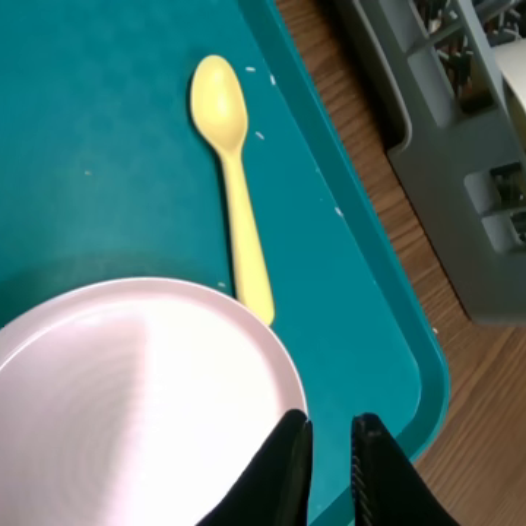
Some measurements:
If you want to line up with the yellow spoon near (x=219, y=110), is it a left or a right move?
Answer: Left.
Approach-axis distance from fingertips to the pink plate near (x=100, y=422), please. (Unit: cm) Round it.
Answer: 11 cm.
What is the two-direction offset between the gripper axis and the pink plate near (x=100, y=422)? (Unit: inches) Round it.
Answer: Left: 5 in and down: 4 in.
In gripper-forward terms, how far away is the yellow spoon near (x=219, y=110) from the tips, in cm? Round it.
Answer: 21 cm.
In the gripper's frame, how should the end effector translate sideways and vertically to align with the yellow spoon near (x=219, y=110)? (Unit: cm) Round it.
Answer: Left: 6 cm and up: 3 cm.
